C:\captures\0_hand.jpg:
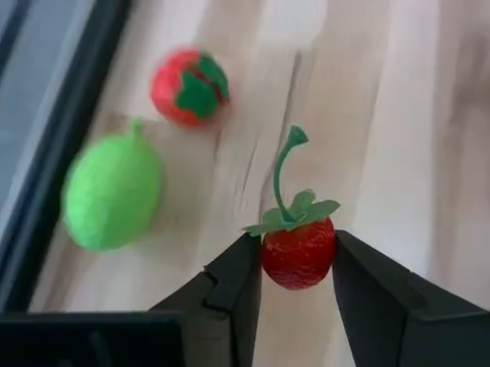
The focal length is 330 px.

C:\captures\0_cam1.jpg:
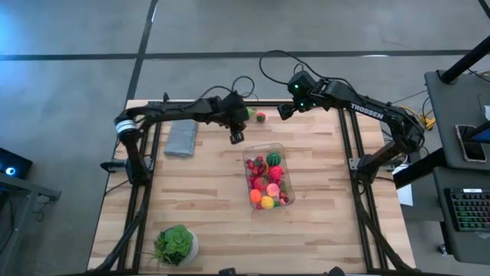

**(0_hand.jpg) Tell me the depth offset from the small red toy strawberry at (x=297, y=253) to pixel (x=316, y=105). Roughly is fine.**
5 inches

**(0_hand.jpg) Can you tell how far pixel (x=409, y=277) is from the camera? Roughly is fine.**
3 inches

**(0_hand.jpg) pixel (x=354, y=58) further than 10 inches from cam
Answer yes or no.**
no

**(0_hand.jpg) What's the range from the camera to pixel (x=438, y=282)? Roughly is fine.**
7 inches

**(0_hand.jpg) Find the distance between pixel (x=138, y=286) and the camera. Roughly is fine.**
8 inches

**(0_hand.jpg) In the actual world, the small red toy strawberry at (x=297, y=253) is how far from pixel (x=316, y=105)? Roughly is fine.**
6 inches

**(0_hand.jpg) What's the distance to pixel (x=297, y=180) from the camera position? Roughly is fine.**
8 inches

